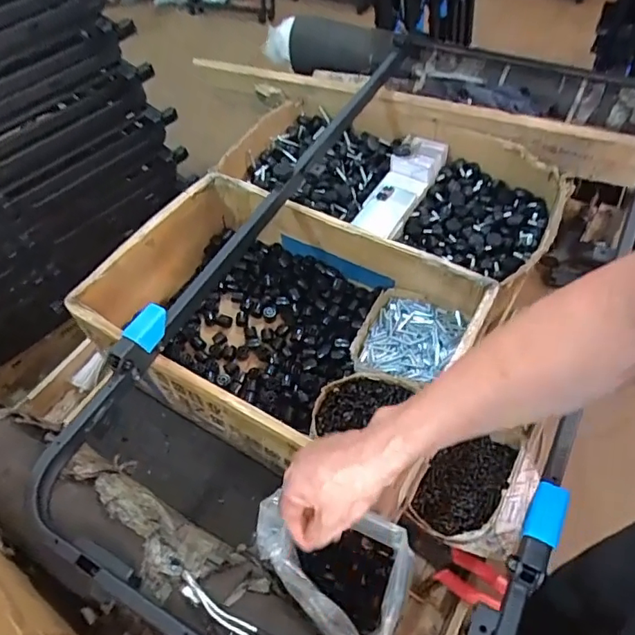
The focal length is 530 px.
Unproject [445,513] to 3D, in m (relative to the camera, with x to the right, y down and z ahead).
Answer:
(0.167, 0.256, 0.696)

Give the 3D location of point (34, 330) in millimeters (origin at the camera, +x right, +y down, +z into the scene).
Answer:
(-976, 44, 1835)

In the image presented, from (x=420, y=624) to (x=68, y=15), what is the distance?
1464 millimetres

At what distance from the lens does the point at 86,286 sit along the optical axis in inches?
30.51

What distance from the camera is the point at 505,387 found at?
448 millimetres

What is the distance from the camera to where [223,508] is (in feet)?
2.53

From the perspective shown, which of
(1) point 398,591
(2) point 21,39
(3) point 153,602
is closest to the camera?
(3) point 153,602

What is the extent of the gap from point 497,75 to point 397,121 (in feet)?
0.70

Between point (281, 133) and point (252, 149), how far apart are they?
80 millimetres

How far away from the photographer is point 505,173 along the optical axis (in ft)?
3.29

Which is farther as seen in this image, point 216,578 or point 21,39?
point 21,39

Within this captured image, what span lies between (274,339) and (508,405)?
506 mm

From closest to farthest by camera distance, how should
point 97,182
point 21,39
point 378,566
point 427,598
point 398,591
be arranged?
point 398,591 < point 378,566 < point 427,598 < point 21,39 < point 97,182

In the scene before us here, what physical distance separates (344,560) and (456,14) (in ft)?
5.77

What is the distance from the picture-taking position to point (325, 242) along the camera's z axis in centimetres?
89.4

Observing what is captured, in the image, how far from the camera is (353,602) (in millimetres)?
628

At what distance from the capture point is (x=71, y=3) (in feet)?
4.13

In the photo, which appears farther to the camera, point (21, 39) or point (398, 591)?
point (21, 39)

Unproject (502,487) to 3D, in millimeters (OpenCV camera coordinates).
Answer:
(243, 223, 700)

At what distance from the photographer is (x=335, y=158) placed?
112.5cm

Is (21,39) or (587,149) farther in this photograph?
(21,39)

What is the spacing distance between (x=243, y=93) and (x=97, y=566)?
1.04 meters

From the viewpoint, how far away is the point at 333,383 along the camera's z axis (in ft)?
2.52
